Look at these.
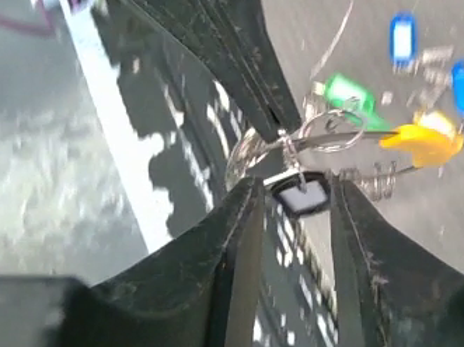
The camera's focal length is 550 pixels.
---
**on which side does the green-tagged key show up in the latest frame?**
right

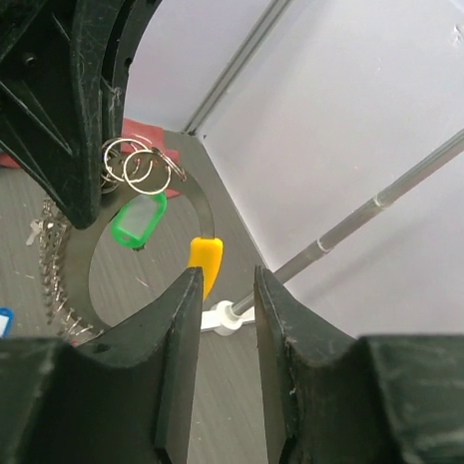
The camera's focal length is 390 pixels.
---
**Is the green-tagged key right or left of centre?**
left

